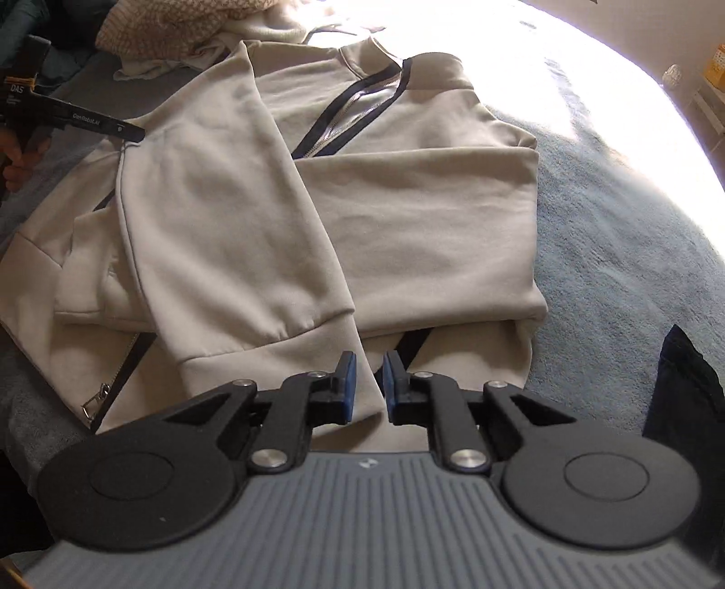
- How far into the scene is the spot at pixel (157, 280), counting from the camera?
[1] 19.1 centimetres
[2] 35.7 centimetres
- [1] 19.1 centimetres
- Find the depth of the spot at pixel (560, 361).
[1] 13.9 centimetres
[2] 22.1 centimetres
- [2] 22.1 centimetres
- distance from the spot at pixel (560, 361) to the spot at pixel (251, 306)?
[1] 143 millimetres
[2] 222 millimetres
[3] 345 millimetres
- [2] 222 millimetres
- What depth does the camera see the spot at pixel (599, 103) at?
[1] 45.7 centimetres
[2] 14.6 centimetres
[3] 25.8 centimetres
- [1] 45.7 centimetres
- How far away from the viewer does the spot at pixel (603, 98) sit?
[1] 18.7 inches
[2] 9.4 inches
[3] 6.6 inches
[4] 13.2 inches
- [1] 18.7 inches
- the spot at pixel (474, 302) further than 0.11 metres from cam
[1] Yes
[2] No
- [1] Yes
